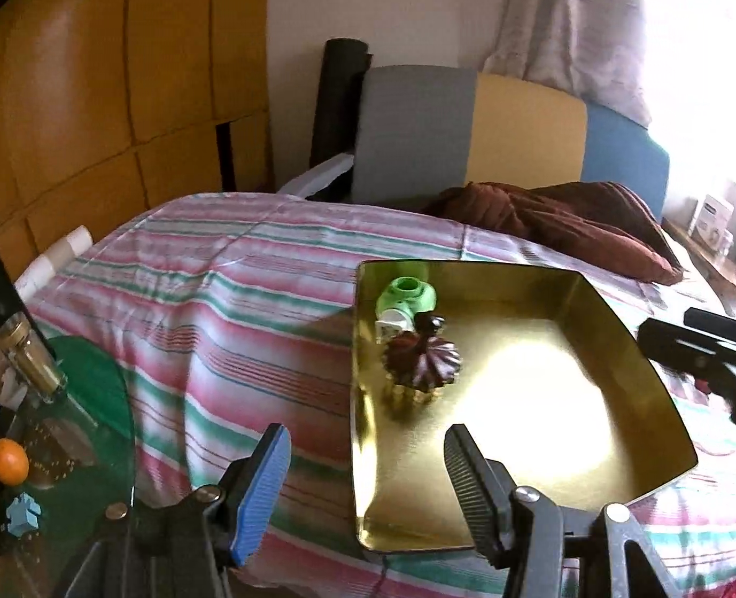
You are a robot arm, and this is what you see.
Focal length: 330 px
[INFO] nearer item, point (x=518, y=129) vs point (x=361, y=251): Point (x=361, y=251)
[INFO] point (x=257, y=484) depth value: 7.6 cm
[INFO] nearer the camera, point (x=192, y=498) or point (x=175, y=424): Point (x=192, y=498)
